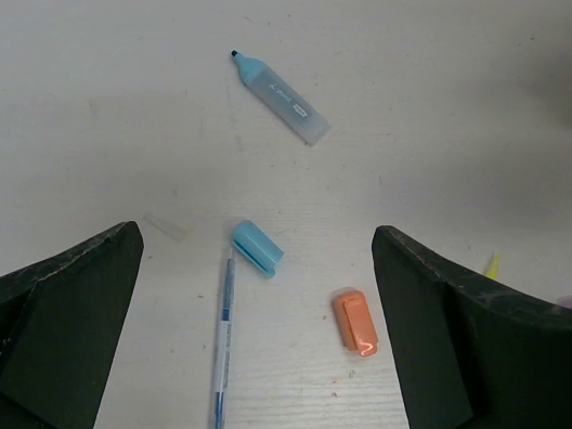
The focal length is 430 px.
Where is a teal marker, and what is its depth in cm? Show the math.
Location: (264, 83)
Opposite edges: (232, 53), (322, 136)
Size in the image = √((322 - 232)² + (136 - 53)²) = 122 px
True size ≈ 10.2 cm
Distance from the camera = focal length · true size / size in the image = 430 · 10.2 / 122 = 36.0 cm
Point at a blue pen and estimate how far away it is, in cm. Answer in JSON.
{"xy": [221, 365], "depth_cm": 30.5}
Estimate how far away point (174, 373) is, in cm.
30.3
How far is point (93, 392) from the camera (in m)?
0.11
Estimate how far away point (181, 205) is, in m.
0.33
